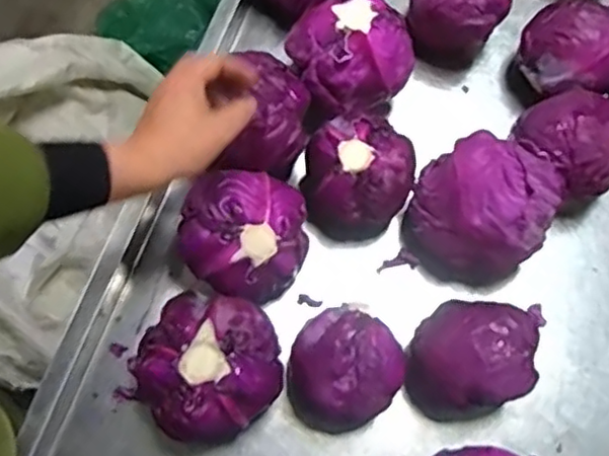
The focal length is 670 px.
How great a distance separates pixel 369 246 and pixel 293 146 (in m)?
0.140

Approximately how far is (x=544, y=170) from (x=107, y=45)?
1.041 meters

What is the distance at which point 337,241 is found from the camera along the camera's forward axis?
70.5cm

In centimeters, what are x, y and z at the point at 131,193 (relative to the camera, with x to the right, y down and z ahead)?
(-13.0, -2.6, 50.3)

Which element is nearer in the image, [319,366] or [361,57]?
[319,366]

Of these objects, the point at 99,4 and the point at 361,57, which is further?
the point at 99,4

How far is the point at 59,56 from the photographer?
4.104 feet

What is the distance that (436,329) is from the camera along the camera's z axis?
603mm

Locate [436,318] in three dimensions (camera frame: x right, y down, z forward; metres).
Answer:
(0.121, 0.083, 0.614)

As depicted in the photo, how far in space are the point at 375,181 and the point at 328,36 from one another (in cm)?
15.8

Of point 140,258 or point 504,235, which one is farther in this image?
point 140,258

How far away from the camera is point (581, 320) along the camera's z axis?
691 millimetres

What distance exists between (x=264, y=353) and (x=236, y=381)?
0.041 meters

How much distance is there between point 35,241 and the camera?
1.283 meters

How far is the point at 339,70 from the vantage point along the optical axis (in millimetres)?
666

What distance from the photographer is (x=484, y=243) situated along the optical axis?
2.031 ft

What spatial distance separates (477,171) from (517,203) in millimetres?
45

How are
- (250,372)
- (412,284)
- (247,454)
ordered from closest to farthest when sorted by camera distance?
1. (250,372)
2. (247,454)
3. (412,284)

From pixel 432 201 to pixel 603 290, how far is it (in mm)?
223

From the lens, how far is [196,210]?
0.601 m

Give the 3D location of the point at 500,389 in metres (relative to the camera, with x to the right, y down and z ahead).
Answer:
(0.168, 0.138, 0.573)

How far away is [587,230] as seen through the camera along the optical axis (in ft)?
2.367

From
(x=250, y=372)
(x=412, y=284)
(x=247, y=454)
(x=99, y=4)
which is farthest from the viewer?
(x=99, y=4)
